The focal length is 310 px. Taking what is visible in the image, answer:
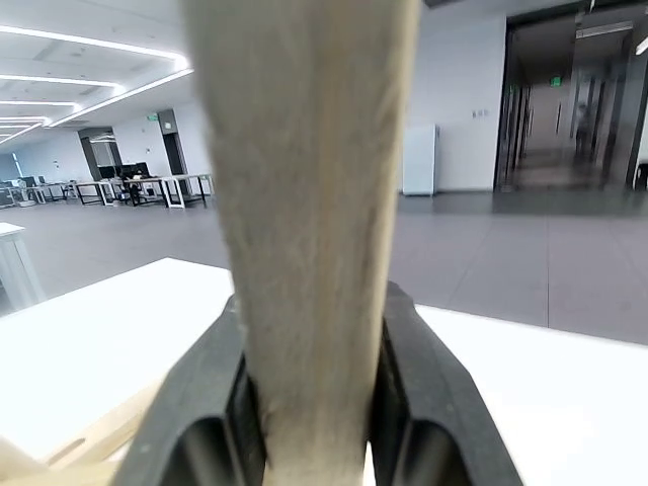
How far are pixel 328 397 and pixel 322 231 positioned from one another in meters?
0.032

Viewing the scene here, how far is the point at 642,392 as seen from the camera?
10.78 inches

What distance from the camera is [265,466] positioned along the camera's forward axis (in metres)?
0.066

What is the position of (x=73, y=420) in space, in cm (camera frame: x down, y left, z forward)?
(17.6, 27.4, 33.5)

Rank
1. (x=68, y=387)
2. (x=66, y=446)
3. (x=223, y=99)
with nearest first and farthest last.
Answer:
(x=223, y=99) < (x=66, y=446) < (x=68, y=387)

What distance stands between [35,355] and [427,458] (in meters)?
0.608

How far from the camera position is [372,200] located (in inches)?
1.92

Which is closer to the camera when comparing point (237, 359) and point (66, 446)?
point (237, 359)

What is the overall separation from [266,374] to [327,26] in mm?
55

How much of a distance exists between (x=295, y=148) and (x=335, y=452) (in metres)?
0.060

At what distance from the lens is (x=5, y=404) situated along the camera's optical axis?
1.202 feet

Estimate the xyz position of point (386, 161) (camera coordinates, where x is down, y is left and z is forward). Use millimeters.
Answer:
(-15, -10, 47)

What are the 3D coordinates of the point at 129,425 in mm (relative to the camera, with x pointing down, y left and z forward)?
(148, 174, 276)

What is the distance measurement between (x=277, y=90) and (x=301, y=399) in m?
0.052

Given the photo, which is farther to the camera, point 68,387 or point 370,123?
point 68,387

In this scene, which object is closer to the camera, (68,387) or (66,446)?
(66,446)

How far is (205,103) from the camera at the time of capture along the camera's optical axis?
44mm

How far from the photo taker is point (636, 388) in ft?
0.916

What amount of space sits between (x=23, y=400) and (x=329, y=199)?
1.717 ft

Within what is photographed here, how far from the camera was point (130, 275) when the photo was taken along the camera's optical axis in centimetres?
70.6

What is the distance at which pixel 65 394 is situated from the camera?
375 mm

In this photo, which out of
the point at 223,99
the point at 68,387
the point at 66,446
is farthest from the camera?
the point at 68,387

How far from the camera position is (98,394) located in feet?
1.215
